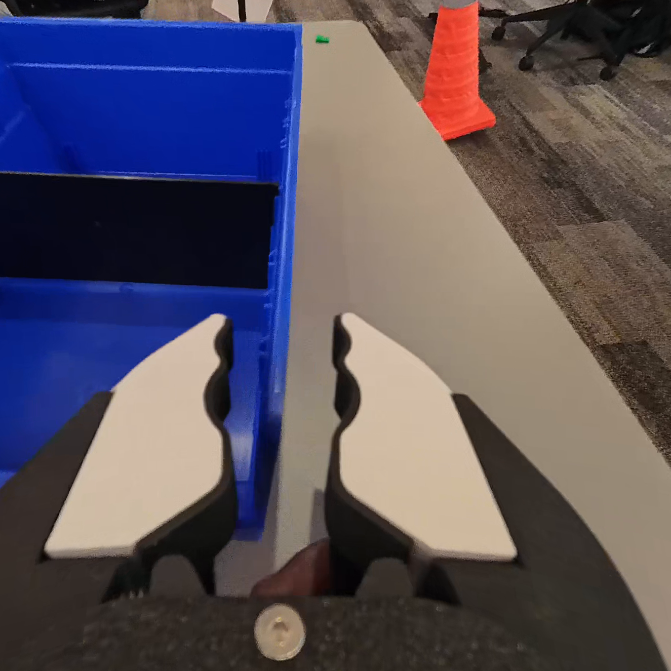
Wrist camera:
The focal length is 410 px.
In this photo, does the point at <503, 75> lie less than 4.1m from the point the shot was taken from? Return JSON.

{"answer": true}

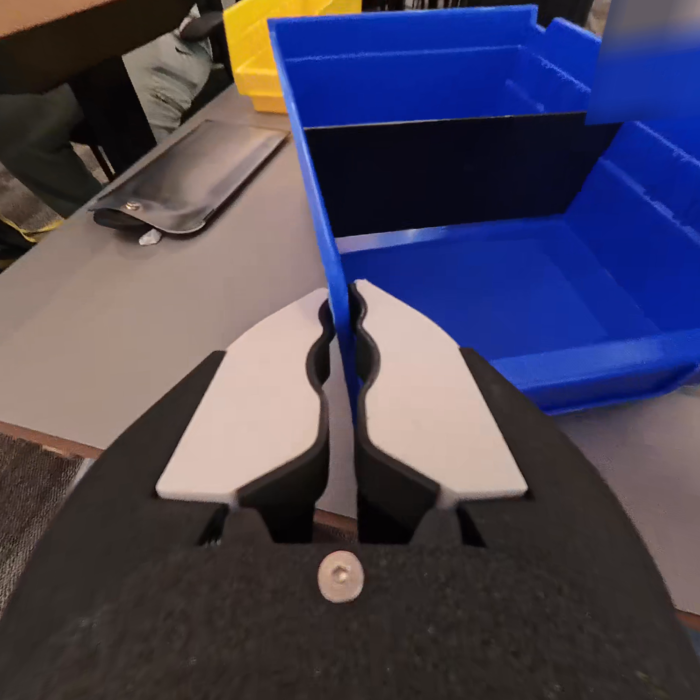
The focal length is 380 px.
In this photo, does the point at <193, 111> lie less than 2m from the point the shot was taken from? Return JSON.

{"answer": true}

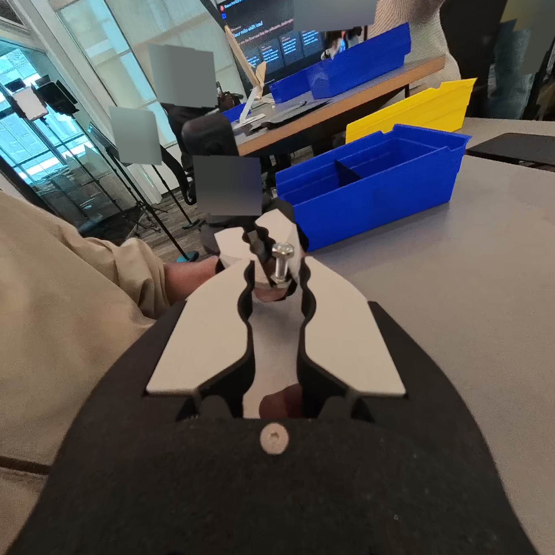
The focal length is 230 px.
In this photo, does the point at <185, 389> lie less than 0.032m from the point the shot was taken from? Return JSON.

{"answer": false}

